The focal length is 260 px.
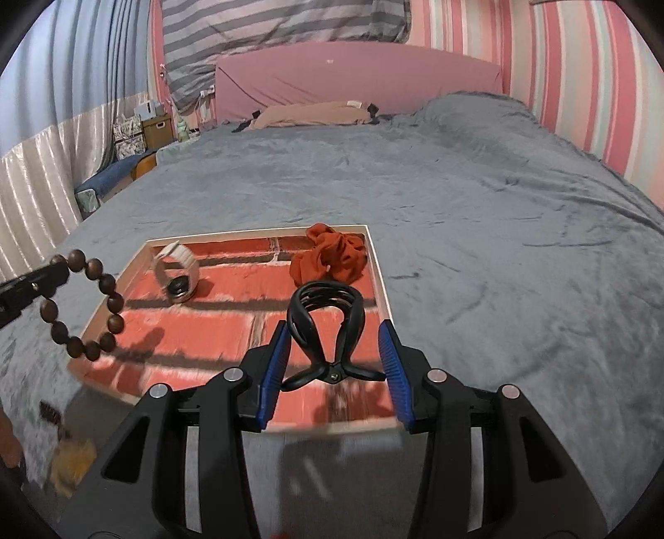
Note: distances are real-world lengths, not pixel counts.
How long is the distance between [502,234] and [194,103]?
6.888ft

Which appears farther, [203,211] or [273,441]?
[203,211]

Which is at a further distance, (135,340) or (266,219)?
(266,219)

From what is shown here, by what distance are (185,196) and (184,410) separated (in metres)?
0.59

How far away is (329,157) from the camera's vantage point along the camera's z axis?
667mm

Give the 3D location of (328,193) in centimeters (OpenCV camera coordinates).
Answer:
(-0.6, -13.4, 47.6)

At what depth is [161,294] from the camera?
0.902ft

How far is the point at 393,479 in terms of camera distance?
12.7 cm

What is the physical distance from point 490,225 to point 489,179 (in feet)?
0.81

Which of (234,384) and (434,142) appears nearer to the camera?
(234,384)

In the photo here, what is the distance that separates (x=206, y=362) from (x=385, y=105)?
1.64 m

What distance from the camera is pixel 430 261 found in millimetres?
315

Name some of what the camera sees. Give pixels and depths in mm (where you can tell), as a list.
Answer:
- watch (176, 272): 310 mm
- bead bracelet (89, 307)
- blurred beige scrunchie (73, 460)

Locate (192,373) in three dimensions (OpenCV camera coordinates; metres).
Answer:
(-0.127, 0.100, 0.194)

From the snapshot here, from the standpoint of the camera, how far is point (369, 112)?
4.509 feet

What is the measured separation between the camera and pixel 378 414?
169mm

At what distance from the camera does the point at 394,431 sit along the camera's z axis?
0.16 m

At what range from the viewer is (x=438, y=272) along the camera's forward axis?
0.977 feet
